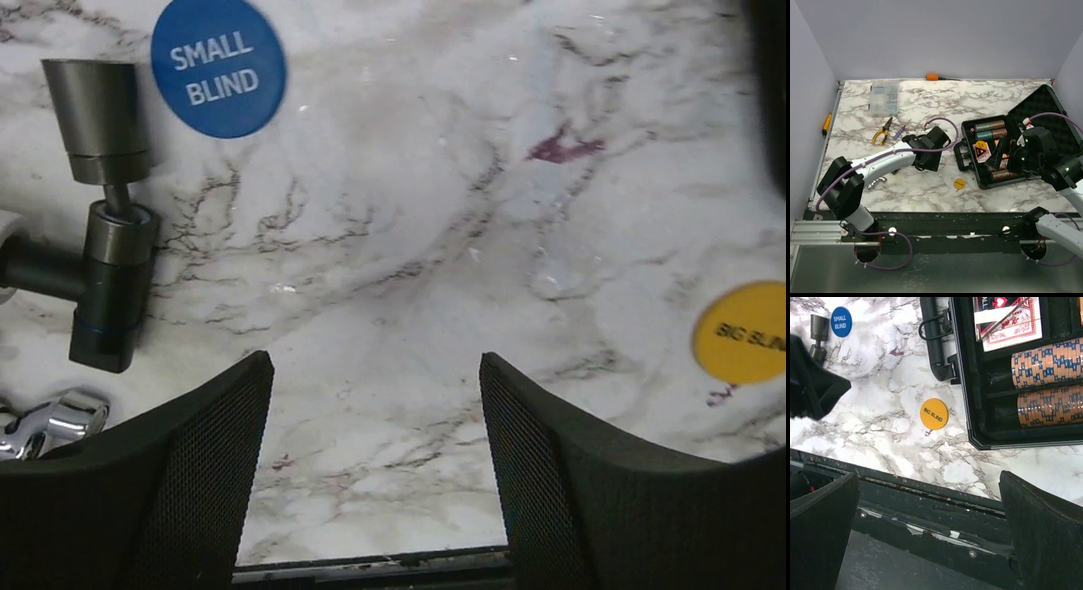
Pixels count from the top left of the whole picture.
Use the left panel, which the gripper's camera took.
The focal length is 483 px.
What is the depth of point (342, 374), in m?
0.228
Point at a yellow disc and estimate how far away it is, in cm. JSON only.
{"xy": [741, 332], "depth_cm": 19.9}
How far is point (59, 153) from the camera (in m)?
0.193
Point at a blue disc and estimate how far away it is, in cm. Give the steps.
Pixel: (219, 67)
Edges: (152, 69), (286, 69)
Size in the image = 286 - 152 = 134 px
Real size ~ 5.0 cm
Distance = focal length * real size / size in the image = 483 * 5.0 / 134 = 18.0 cm
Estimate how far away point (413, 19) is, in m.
0.164
